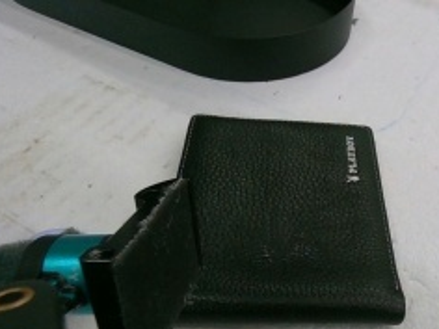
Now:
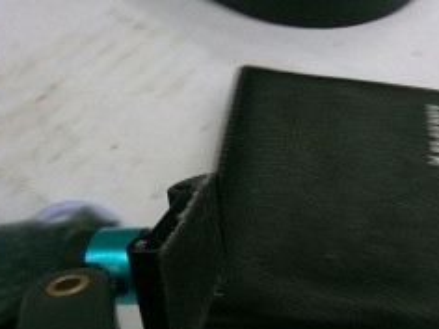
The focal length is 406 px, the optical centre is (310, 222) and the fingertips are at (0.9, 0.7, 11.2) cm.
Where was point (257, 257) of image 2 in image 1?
[208, 259]
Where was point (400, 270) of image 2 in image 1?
[321, 262]
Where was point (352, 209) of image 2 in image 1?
[282, 219]
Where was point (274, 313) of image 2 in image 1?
[222, 299]
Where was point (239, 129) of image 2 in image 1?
[192, 164]
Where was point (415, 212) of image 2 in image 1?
[333, 218]
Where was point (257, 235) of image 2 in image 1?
[207, 243]
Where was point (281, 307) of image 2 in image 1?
[228, 295]
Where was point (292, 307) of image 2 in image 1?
[236, 294]
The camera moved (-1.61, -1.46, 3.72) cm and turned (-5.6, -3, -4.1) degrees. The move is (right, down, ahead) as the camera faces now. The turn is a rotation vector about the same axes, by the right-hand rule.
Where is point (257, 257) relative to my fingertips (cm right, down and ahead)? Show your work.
Match in image 1: (208, 259)
Lens distortion: small
With the camera's turn undone = (208, 259) rotated by (5.6, 3, 4.1) degrees = (230, 213)
Shift in y = 213 − 257 = -44 px
Pixels from centre = 213 − 222 = -9 px
Depth = (focal length × move down − pixels from centre × move ahead) ÷ shift = (406 × (-1.46) − (-9) × 3.72) ÷ (-44) = (-592.76 − (-33.48)) ÷ (-44) = -559.28 ÷ (-44) = 12.7 cm
Right of the camera = (x − centre x) × depth ÷ focal length = (257 − 310) × 12.7 ÷ 406 = -1.7 cm
Down from the camera = (y − centre y) × depth ÷ focal length = (257 − 222) × 12.7 ÷ 406 = 1.1 cm
Offset = (right, down, depth) − fingertips = (-1.7, 1.1, 12.7) − (0.9, 0.7, 11.2) = (-2.6, 0.4, 1.5) cm
Between the fingers? maybe
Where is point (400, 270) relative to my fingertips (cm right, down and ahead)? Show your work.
Match in image 1: (321, 262)
Lens distortion: small
With the camera's turn undone = (321, 262) rotated by (5.6, 3, 4.1) degrees = (341, 224)
Shift in x = 341 − 400 = -59 px
Pixels from centre = 341 − 310 = 31 px
Depth = (focal length × move right − pixels from centre × move ahead) ÷ shift = (406 × (-1.61) − 31 × 3.72) ÷ (-59) = (-653.66 − 115.32) ÷ (-59) = -768.98 ÷ (-59) = 13.0 cm
Right of the camera = (x − centre x) × depth ÷ focal length = (400 − 310) × 13.0 ÷ 406 = 2.9 cm
Down from the camera = (y − centre y) × depth ÷ focal length = (270 − 222) × 13.0 ÷ 406 = 1.5 cm
Offset = (right, down, depth) − fingertips = (2.9, 1.5, 13.0) − (0.9, 0.7, 11.2) = (2.0, 0.8, 1.8) cm
Between the fingers? maybe
